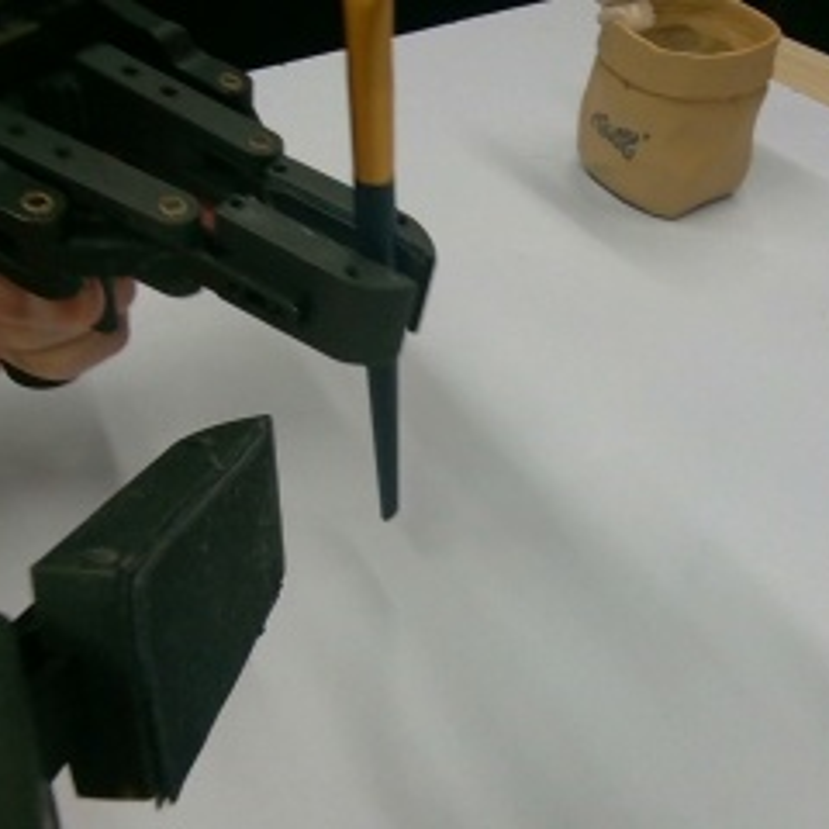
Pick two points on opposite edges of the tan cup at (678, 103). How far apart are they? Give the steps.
Real span ≈ 7.7 cm
Edges: (587, 81), (754, 123)
Span in the image = √((754 - 587)² + (123 - 81)²) = 172 px
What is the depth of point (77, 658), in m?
0.063
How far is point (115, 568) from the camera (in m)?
0.061
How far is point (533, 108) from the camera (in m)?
0.429
